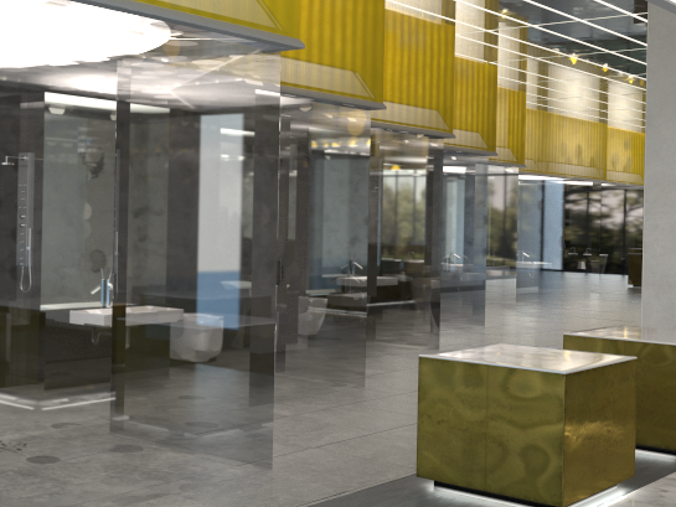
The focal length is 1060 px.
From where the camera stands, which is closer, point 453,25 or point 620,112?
point 453,25

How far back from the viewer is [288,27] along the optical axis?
31.3 ft

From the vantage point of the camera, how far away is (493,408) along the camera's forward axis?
9.02 m

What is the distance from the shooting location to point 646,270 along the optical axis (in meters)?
14.5

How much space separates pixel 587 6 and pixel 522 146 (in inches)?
454

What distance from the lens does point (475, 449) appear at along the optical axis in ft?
29.9

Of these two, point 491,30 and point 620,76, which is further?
point 620,76

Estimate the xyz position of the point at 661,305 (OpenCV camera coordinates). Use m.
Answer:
(4.04, 0.65, 14.42)

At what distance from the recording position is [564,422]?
8.70 metres

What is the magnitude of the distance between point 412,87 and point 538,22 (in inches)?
107

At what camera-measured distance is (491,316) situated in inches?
1083

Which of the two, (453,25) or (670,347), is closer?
(670,347)

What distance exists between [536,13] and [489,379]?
435 inches

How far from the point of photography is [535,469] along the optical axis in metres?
8.83

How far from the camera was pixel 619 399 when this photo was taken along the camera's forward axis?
9625 millimetres

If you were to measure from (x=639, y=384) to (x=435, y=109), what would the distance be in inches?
350

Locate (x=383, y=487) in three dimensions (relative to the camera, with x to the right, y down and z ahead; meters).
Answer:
(0.36, 2.01, 9.38)

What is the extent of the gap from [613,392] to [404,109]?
31.9ft

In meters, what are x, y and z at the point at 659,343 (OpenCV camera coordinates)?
(3.14, 0.89, 11.32)

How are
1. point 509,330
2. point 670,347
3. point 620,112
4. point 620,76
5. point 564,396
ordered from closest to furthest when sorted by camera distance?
point 564,396 < point 670,347 < point 509,330 < point 620,76 < point 620,112

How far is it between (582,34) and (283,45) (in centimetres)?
1243

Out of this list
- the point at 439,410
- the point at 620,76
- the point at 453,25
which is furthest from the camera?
the point at 620,76

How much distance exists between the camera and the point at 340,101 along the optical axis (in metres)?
14.0
